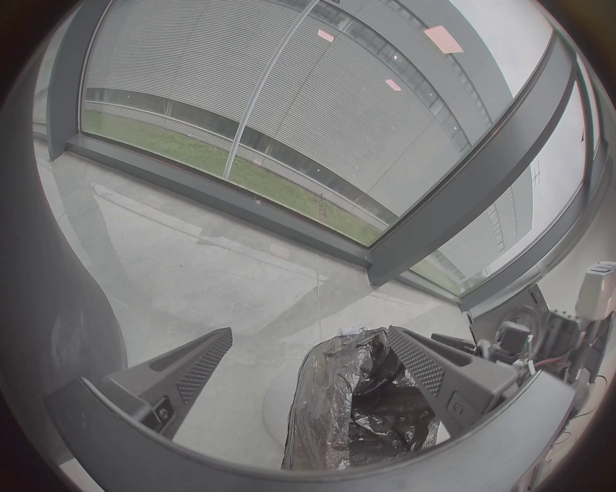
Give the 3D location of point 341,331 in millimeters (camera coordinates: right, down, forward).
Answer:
(97, 244, 447)

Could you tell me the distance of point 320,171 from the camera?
0.486 m

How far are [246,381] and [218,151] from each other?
587mm

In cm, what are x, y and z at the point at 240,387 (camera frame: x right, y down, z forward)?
(-12.8, 26.9, 24.5)

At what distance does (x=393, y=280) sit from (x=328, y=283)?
446 mm

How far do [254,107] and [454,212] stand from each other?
66.7 cm

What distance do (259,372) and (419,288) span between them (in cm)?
98.3

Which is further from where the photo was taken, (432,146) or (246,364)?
(432,146)

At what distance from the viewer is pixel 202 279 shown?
1.102 feet

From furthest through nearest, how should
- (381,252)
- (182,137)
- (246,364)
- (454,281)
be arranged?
(454,281) > (381,252) > (182,137) > (246,364)

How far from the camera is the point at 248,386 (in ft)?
0.830

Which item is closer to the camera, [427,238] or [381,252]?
[427,238]

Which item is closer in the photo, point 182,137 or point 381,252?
point 182,137

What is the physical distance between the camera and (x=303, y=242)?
22.90 inches

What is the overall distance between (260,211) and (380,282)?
0.536 m

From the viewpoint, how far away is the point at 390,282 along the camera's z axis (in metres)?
0.757

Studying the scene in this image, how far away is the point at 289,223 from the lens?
1.794ft

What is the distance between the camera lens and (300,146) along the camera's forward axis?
1.404 ft

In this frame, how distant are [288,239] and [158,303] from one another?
412 mm

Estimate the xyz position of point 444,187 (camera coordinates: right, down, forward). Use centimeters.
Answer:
(49.3, -21.5, 47.5)

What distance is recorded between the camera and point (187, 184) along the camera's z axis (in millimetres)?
406

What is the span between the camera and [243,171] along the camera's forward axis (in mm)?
471

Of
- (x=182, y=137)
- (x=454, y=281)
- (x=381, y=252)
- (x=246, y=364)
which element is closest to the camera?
(x=246, y=364)
